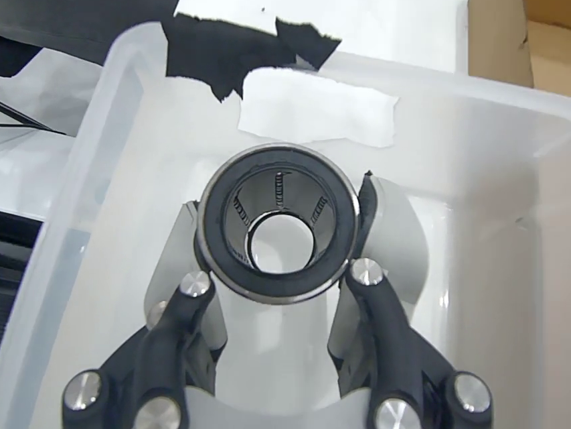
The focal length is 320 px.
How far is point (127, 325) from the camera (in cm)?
18.1
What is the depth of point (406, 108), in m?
0.137
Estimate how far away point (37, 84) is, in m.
0.878
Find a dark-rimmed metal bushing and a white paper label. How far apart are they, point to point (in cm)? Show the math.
Dark-rimmed metal bushing: pixel (337, 227), depth ≈ 10.5 cm
White paper label: pixel (315, 117), depth ≈ 15.5 cm
Gap in the image plane ≈ 4.9 cm
Depth gap = 15.5 − 10.5 = 5.0 cm
Total distance = √(gap in the image plane² + depth gap²) = √(4.9² + 5.0²) = 7.0 cm
